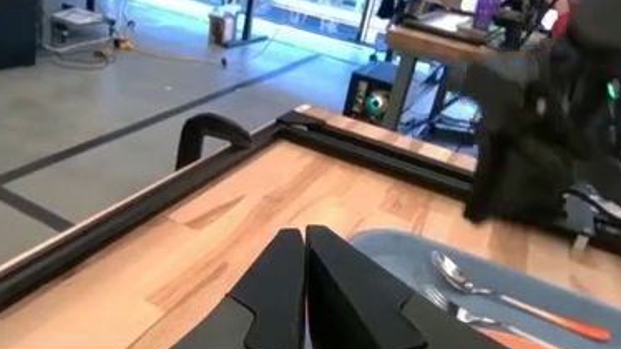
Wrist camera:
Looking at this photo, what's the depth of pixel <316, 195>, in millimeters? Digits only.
687

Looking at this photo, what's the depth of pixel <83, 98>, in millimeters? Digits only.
3177

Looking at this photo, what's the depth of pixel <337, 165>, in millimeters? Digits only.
793

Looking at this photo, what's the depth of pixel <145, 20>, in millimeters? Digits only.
5232

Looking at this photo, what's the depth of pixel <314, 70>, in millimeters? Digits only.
4921

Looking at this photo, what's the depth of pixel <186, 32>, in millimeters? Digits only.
5184

